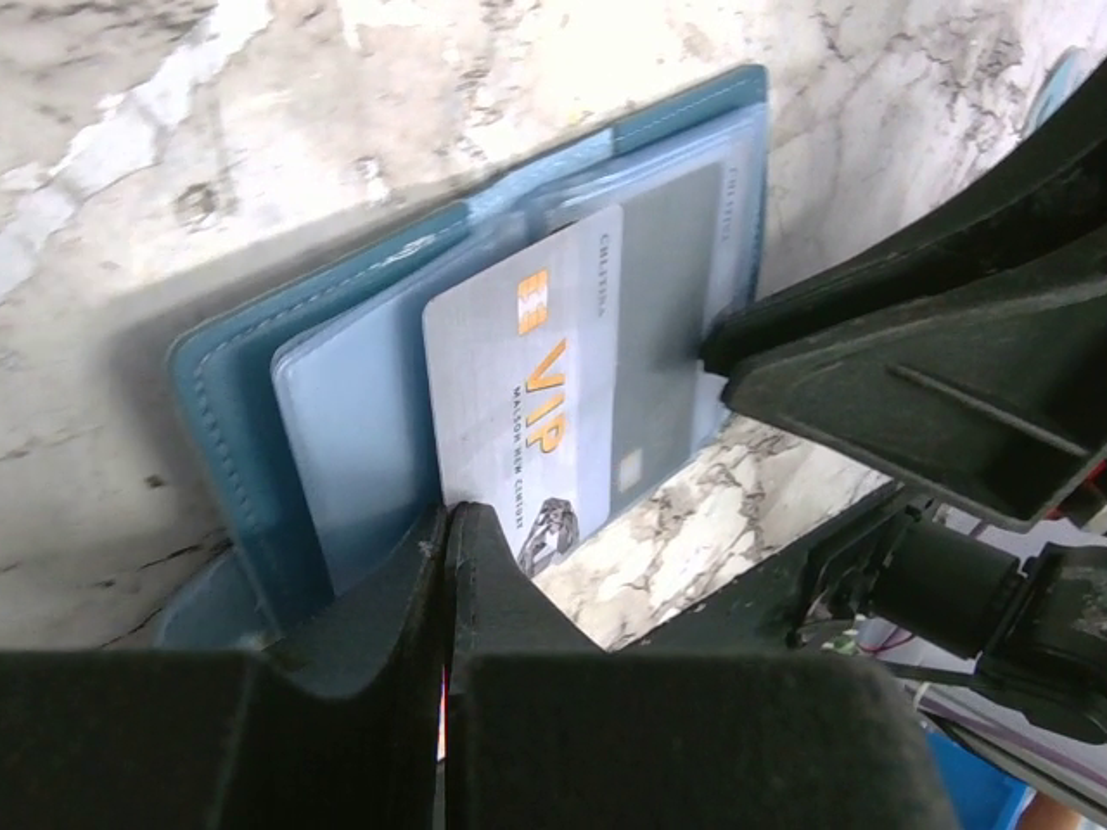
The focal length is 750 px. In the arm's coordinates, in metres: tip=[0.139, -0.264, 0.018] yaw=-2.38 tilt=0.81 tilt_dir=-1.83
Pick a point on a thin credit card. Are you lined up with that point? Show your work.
Thin credit card: at (521, 329)
Where the gripper would land if lowered vertically: (414, 492)
Error right in the picture ≈ 0.016 m
Error up in the picture ≈ 0.036 m
Picture right, in the arm's axes = (cos(yaw), sin(yaw)) = (cos(-2.38), sin(-2.38)) = (-0.724, -0.690)
Picture up, in the arm's axes = (-sin(yaw), cos(yaw)) = (0.690, -0.724)
Move = error right * picture right + error up * picture up = 0.016 * (-0.724, -0.690) + 0.036 * (0.690, -0.724) = (0.013, -0.037) m
Target = tip + move = (0.139, -0.264) + (0.013, -0.037) = (0.152, -0.301) m
Distance to move = sqrt(0.013^2 + (-0.037)^2) = 0.039 m
Lined up (within 0.02 m)? 0.039 >= 0.02, so no
